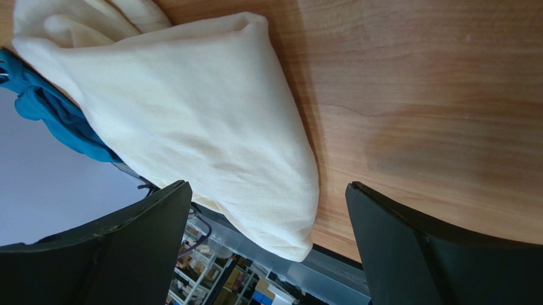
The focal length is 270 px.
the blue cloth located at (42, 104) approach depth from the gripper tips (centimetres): 23.1
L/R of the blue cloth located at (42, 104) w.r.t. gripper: left
